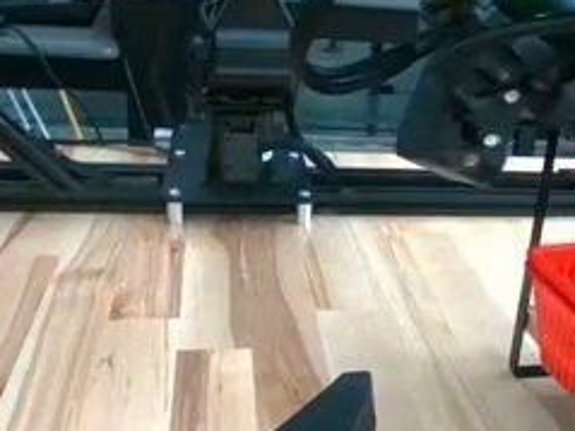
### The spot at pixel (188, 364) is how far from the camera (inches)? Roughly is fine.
18 in

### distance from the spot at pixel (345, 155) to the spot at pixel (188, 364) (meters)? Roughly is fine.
0.40 m

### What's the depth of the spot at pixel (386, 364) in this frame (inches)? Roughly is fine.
18 in

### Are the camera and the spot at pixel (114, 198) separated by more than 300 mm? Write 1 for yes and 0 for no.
1

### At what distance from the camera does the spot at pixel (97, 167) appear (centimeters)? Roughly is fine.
72 cm

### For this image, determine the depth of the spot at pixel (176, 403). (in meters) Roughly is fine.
0.42 m

